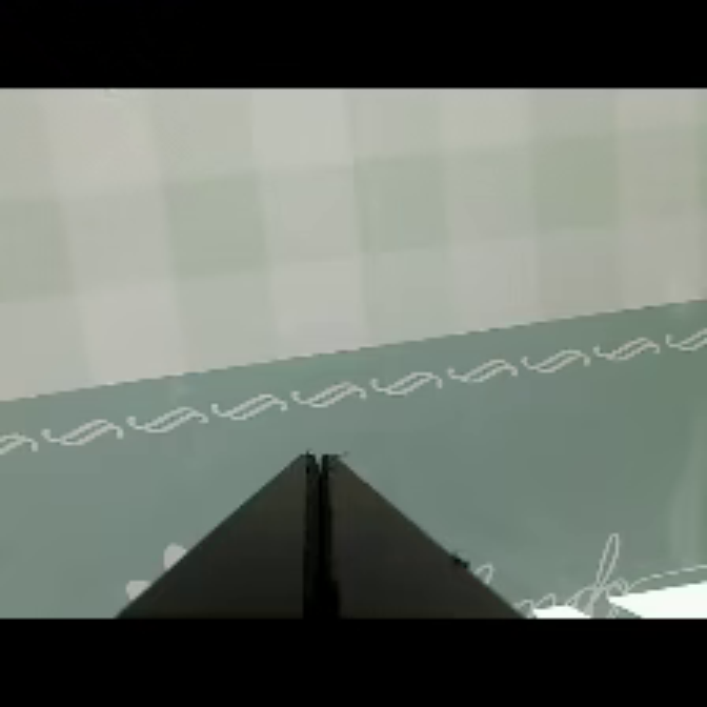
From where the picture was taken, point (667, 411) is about fourteen inches away.
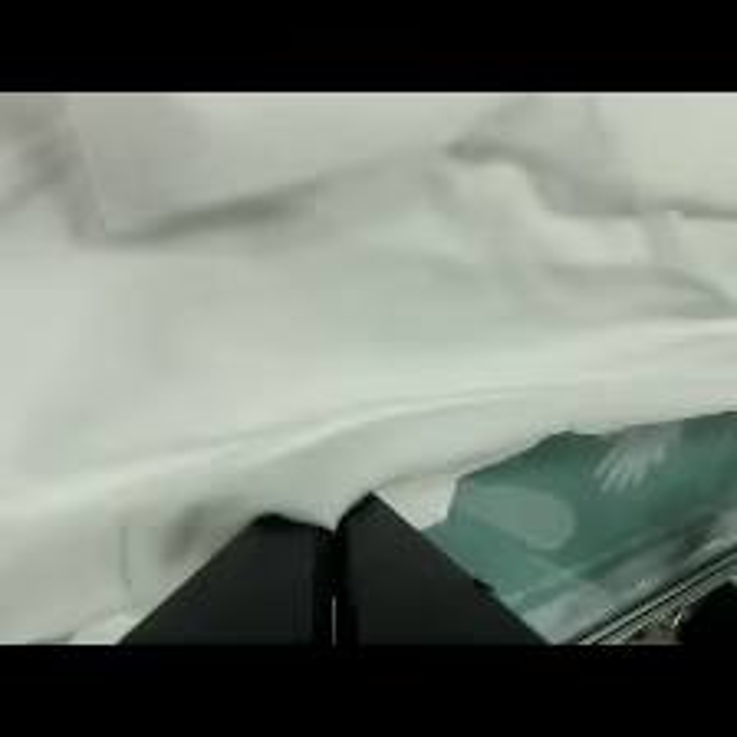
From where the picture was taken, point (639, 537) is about twenty-one inches away.
